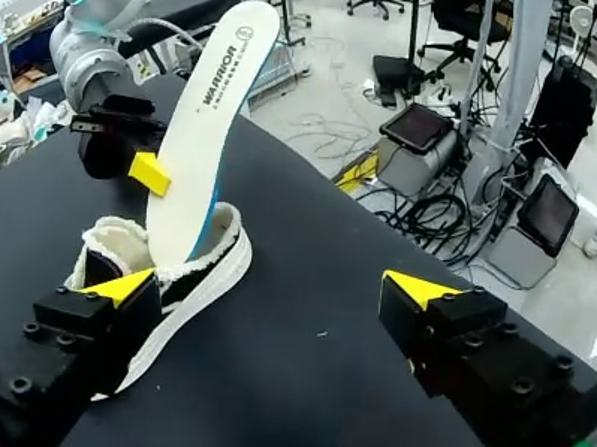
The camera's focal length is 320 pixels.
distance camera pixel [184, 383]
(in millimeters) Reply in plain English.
The depth of pixel [184, 383] is 251 millimeters.

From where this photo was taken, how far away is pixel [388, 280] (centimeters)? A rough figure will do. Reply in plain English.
From where the picture was taken, pixel [388, 280] is about 10 centimeters away.

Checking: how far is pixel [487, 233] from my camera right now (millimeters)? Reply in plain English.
Seen from the camera, pixel [487, 233] lies at a depth of 993 millimeters.

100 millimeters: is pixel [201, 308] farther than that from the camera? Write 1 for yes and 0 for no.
1

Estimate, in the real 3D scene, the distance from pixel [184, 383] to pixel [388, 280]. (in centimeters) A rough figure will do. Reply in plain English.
As the crow flies, pixel [184, 383] to pixel [388, 280] is 24 centimeters.

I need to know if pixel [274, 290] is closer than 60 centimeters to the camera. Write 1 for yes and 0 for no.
1

